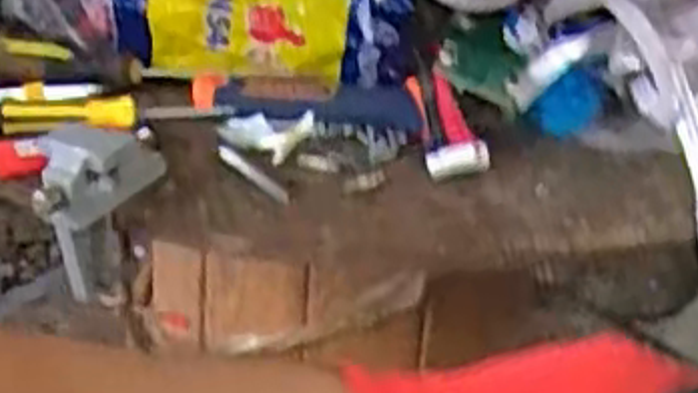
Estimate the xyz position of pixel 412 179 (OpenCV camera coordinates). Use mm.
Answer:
(30, -8, 592)

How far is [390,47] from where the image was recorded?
2.051 ft

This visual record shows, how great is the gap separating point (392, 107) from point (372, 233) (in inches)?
4.24

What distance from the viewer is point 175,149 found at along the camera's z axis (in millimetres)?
597

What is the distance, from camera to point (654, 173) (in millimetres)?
604

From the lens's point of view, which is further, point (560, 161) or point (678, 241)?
point (560, 161)

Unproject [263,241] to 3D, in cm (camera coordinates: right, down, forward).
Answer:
(-3.7, 1.9, 52.9)

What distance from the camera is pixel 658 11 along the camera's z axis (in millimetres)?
610

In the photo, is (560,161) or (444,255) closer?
(444,255)

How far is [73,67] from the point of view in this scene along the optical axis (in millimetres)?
619

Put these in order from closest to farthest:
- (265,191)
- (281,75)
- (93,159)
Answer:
1. (93,159)
2. (265,191)
3. (281,75)

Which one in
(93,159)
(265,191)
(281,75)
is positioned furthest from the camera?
(281,75)

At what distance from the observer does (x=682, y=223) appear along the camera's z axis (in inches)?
21.80

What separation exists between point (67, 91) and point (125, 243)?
113mm

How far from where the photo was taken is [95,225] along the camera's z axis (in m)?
0.54

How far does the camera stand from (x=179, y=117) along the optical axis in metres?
0.61

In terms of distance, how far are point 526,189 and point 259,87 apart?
0.15m

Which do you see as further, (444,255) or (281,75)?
(281,75)

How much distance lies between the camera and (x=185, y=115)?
60.9cm

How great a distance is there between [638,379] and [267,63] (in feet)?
0.94

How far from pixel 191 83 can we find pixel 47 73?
0.07 metres

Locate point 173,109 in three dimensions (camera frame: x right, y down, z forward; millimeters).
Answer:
(-88, -44, 611)

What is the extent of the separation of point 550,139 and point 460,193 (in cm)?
7.0
